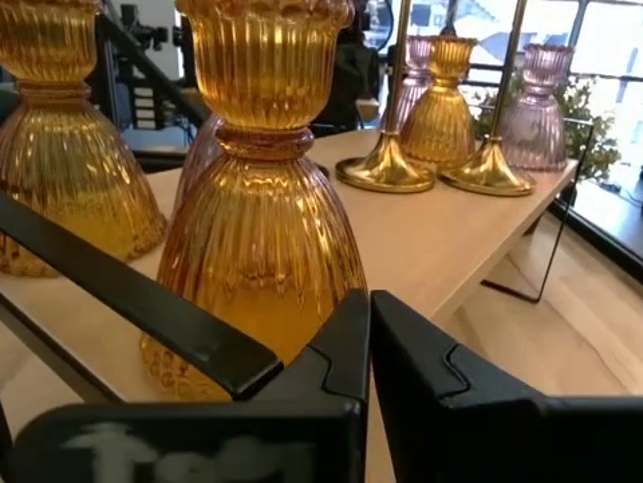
How far would I have to move to get from the surface at (430, 230) to the amber holder located at (260, 201) in a straight line? (in metres) Leave out the unit. 0.140
How far off is the amber holder located at (260, 201) from whoever took this picture? (in metres) Leave out the unit. 0.102
Figure out whether the surface at (197, 177) or the surface at (430, 230) is nearer the camera. surface at (197, 177)
Please report the distance between the lens and the surface at (418, 208). (in metres) Leave out the unit. 0.250
